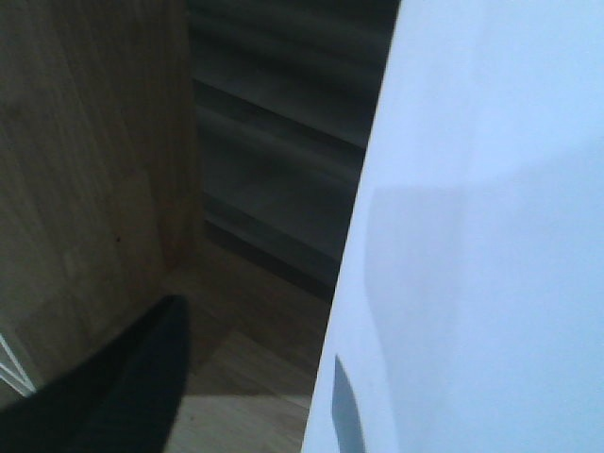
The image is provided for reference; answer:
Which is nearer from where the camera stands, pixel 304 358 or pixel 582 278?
pixel 582 278

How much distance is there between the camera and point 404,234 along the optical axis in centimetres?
11.6

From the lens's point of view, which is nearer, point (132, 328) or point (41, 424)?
point (41, 424)

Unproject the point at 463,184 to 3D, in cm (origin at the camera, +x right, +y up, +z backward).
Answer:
(3.2, 0.5, -9.4)

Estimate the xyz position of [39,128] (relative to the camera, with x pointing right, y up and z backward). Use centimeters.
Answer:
(-21.2, 6.7, -38.0)

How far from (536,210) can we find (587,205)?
1.0 cm

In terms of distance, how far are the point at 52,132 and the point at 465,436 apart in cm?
39.9

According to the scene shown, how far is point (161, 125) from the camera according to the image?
1.648ft

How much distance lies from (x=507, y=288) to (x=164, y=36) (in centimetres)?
45.0

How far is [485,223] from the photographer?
0.088 m

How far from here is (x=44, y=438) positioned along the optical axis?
0.215 ft

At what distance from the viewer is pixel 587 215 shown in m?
0.069

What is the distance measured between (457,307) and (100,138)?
416mm

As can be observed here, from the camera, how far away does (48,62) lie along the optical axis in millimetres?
365

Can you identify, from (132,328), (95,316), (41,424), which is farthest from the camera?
(95,316)

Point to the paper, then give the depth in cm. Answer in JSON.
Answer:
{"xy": [490, 217], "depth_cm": 8.7}

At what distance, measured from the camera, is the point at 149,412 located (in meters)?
0.089

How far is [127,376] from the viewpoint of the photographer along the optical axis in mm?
82
